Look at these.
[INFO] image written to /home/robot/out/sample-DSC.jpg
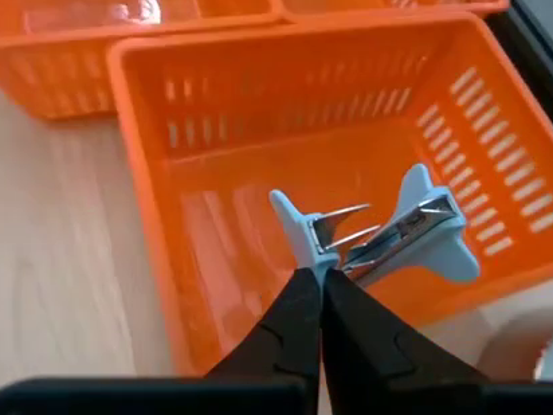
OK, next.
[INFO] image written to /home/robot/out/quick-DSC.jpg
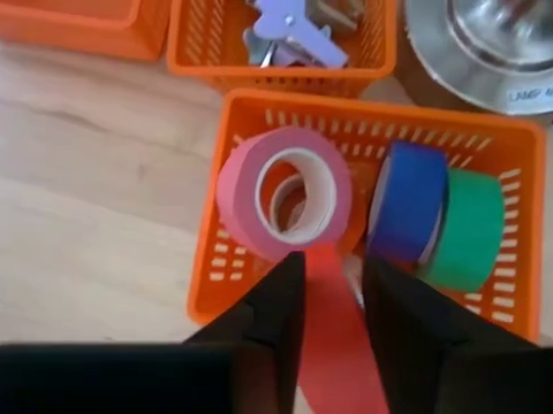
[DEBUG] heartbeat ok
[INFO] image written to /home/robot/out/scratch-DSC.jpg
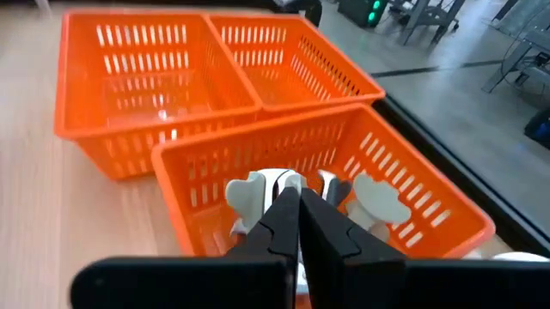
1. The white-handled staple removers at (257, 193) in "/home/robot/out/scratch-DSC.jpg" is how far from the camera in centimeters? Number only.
13.0
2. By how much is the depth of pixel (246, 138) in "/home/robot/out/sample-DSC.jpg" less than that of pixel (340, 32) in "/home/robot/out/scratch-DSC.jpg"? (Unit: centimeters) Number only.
263.5
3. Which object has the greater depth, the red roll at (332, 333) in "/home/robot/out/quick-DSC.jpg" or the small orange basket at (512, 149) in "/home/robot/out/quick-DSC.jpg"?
small orange basket
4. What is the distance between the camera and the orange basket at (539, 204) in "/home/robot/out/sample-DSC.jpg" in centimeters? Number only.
16.8
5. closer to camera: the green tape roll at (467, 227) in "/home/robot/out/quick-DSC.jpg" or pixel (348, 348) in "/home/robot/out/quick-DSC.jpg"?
pixel (348, 348) in "/home/robot/out/quick-DSC.jpg"
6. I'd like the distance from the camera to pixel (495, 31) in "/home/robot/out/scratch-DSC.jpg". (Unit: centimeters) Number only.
396.9
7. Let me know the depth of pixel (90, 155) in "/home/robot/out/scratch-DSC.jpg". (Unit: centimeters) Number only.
15.5
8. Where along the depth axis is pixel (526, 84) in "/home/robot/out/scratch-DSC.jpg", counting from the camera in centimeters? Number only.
275.9
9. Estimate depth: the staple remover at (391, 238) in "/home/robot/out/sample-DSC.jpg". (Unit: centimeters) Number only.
12.3
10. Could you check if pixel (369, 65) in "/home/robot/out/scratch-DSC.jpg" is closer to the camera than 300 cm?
Yes
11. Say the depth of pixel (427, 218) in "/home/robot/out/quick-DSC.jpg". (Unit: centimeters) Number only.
16.3
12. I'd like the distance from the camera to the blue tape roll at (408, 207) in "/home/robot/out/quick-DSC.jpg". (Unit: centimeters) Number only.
16.5
